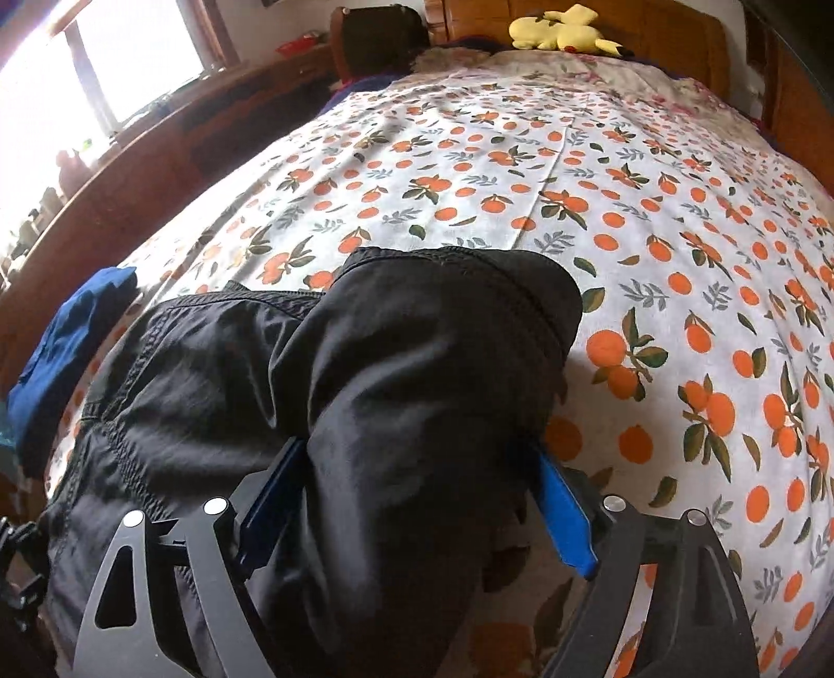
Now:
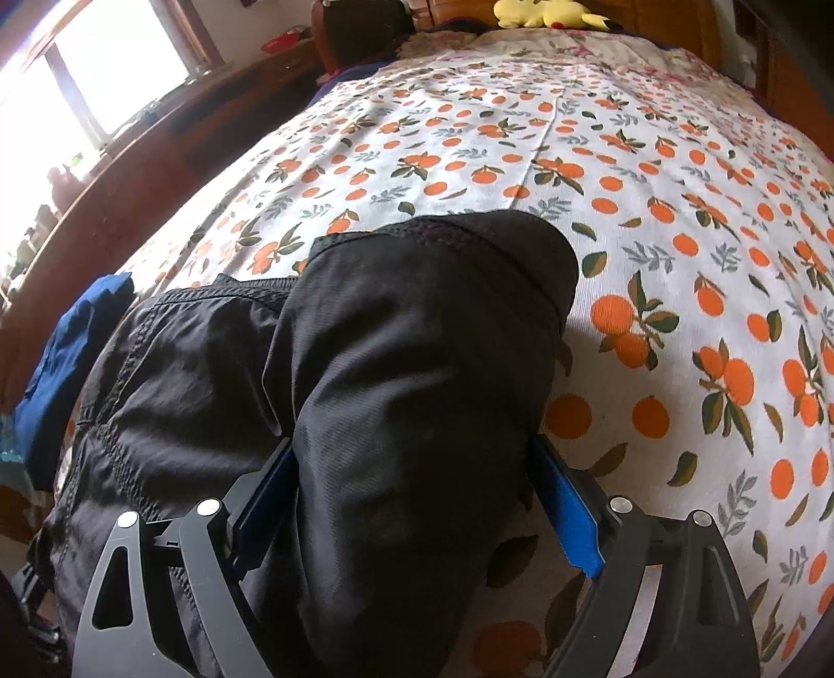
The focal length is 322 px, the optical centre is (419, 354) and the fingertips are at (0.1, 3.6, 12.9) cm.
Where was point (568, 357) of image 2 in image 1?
[564, 387]
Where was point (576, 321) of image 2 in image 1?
[573, 354]
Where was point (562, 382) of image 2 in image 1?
[558, 410]
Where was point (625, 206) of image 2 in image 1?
[625, 243]
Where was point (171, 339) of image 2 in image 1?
[178, 338]
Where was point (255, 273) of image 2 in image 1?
[265, 283]
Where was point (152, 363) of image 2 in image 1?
[160, 361]
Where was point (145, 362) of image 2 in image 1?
[153, 361]
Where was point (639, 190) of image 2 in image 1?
[640, 227]
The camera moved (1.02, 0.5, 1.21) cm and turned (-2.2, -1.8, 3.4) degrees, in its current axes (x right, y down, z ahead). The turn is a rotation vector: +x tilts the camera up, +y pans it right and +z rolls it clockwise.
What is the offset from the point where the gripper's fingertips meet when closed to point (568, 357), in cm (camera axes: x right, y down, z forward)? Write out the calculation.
Match in image 1: (564, 387)
Lens distortion: small
Corrected for the turn = (564, 387) rotated by (2.2, 1.8, -3.4) degrees = (577, 366)
Parallax in x = 577 − 568 = 9 px, too small to triangulate
Estimated depth ≈ 14.4 cm
Right of the camera ≈ 7.2 cm
Down from the camera ≈ 0.2 cm
From the fingertips = (right, down, depth) − fingertips = (7.2, 0.2, 14.4) − (0.1, 3.6, 12.9) = (7.1, -3.4, 1.5) cm
Between the fingers? no
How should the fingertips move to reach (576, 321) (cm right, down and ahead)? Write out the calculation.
Match in image 1: (573, 354)
Lens distortion: too large to triangulate
Estimated depth ≈ 15.2 cm
Right of the camera ≈ 8.1 cm
Down from the camera ≈ -1.7 cm
From the fingertips = (right, down, depth) − fingertips = (8.1, -1.7, 15.2) − (0.1, 3.6, 12.9) = (8.0, -5.3, 2.3) cm
Between the fingers? no
